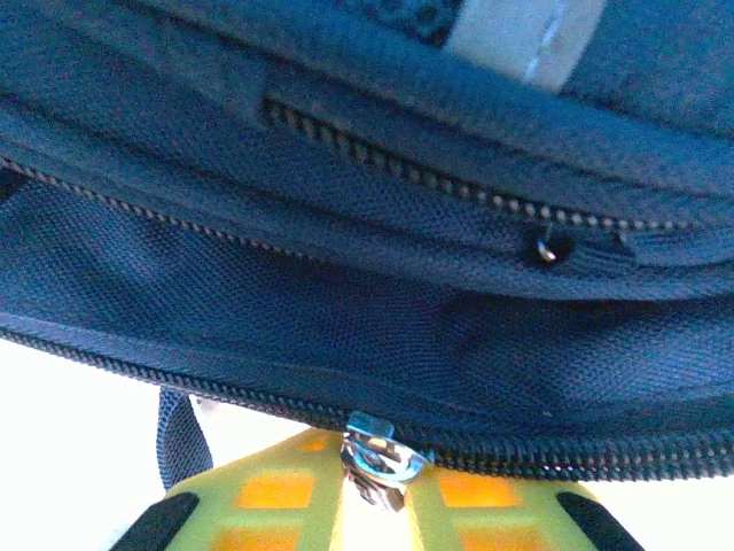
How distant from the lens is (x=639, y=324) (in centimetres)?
6.7

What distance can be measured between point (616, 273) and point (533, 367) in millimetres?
18

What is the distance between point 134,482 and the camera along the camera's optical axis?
0.129m

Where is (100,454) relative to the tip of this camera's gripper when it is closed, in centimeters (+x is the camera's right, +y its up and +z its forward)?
(-7.8, -1.5, 3.5)

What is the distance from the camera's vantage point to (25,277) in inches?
3.33

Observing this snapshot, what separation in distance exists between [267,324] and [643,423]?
61 mm

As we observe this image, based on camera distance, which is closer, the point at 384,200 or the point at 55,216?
the point at 384,200

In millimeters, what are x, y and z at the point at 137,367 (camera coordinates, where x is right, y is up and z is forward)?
(-42, -16, 82)

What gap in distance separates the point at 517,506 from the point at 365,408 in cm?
2.6

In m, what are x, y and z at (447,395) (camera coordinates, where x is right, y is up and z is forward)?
(0.013, -0.019, 0.072)

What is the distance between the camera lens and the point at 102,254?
8.6cm

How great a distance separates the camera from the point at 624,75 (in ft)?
0.172

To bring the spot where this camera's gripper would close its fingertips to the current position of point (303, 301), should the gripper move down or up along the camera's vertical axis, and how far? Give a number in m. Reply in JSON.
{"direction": "up", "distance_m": 0.031}

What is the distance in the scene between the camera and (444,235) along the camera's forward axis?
6.6 cm

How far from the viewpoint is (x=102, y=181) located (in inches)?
2.86

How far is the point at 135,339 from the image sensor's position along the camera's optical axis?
3.17 inches

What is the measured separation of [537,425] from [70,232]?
9.2 cm

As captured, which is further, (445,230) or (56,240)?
(56,240)

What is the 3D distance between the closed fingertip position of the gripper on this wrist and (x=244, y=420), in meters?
0.049

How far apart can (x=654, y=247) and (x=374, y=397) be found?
47 mm

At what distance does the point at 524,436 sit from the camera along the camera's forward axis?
2.63 inches

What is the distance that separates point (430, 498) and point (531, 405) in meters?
0.021

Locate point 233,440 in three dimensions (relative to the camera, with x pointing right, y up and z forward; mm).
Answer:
(-38, -45, 127)

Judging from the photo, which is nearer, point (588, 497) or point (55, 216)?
point (588, 497)

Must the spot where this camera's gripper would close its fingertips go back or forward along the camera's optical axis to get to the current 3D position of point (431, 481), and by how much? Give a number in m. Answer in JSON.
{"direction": "back", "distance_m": 0.026}
